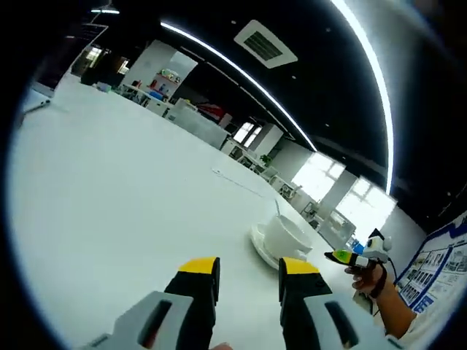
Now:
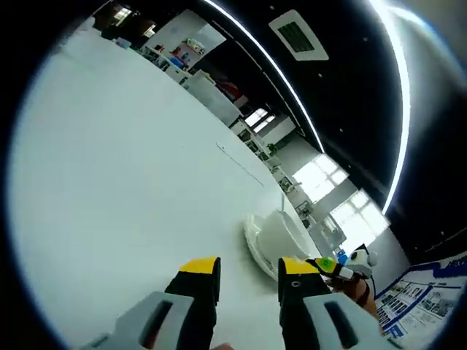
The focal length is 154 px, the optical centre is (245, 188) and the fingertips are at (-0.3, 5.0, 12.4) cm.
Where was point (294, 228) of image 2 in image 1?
[294, 228]
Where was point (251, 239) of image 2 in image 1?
[258, 245]
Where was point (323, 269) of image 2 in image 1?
[340, 260]
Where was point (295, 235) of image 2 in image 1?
[295, 234]
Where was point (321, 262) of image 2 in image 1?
[337, 254]
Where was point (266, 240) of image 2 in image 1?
[272, 244]
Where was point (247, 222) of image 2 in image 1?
[252, 231]
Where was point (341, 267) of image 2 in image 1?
[357, 257]
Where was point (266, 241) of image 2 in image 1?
[272, 245]
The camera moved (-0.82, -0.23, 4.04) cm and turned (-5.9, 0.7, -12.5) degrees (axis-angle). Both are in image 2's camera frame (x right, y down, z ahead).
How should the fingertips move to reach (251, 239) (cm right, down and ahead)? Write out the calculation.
In image 1: (258, 245)
Lens distortion: too large to triangulate
Depth ≈ 23.2 cm
Right of the camera = (x - centre x) * depth / focal length = (251 - 245) * 23.2 / 154 = 0.9 cm
Down from the camera = (y - centre y) * depth / focal length = (239 - 188) * 23.2 / 154 = 7.7 cm
Offset = (right, down, depth) - fingertips = (0.9, 7.7, 23.2) - (-0.3, 5.0, 12.4) = (1.2, 2.7, 10.8) cm
Between the fingers? no
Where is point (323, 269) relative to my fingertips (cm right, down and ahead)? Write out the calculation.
In image 1: (340, 260)
Lens distortion: too large to triangulate
Depth ≈ 25.3 cm
Right of the camera ≈ 15.9 cm
Down from the camera ≈ 16.4 cm
Offset = (right, down, depth) - fingertips = (15.9, 16.4, 25.3) - (-0.3, 5.0, 12.4) = (16.2, 11.4, 12.9) cm
Between the fingers? no
